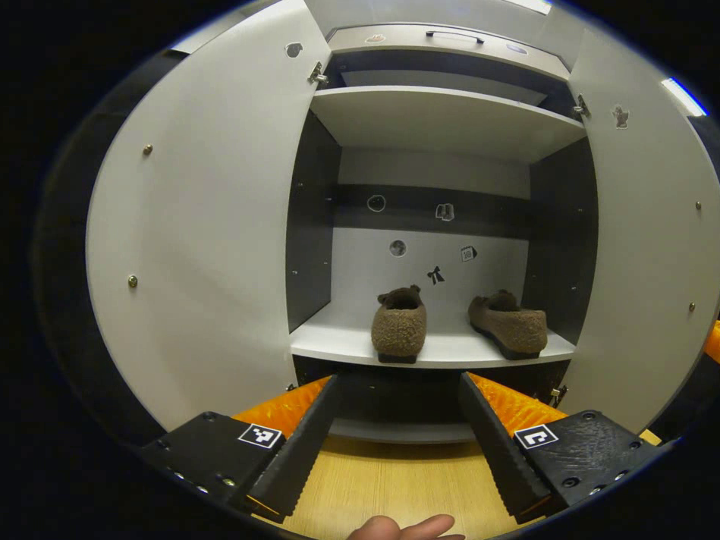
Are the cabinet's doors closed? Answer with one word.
No
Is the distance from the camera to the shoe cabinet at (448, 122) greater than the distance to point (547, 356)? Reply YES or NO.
YES.
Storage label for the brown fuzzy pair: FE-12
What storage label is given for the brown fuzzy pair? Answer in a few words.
FE-12
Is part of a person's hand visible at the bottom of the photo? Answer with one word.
Yes
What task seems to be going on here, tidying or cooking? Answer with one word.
Tidying
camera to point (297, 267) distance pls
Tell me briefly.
Estimated at 409 millimetres.
